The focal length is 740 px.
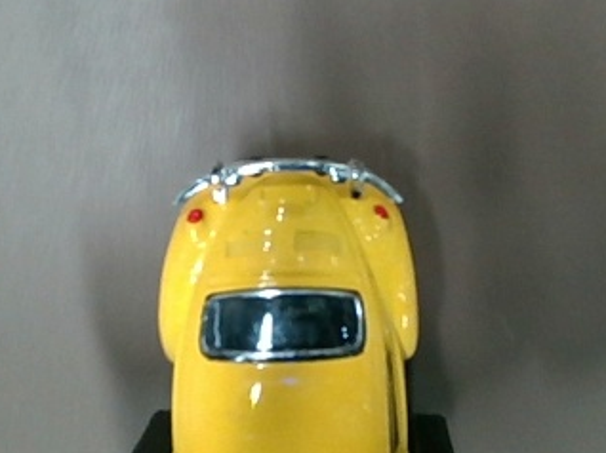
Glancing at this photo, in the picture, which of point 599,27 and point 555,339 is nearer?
point 599,27

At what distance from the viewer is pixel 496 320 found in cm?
15.7

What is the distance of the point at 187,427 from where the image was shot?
0.421 ft

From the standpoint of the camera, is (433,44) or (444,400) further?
(444,400)

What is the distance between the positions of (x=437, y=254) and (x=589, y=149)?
3.7cm

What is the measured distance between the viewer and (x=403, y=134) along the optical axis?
0.15 meters

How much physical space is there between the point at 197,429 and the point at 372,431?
0.03 meters

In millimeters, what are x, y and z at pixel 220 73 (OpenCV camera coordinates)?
(-16, -30, 143)

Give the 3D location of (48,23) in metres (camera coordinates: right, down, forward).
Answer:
(-0.048, -0.039, 0.141)

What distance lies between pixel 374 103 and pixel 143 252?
0.06 metres

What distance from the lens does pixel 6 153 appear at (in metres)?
0.15

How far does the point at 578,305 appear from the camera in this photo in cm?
15.6

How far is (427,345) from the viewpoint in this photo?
0.522 feet

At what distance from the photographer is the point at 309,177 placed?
13.7 cm

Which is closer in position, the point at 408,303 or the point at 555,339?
the point at 408,303

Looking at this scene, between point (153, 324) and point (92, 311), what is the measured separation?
0.042 feet

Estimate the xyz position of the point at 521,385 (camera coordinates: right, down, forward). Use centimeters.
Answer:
(4.8, 3.4, 16.1)

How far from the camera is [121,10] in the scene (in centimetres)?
14.0

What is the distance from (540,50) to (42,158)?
0.10 m

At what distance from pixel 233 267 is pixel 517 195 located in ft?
0.20

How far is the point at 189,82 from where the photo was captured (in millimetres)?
144
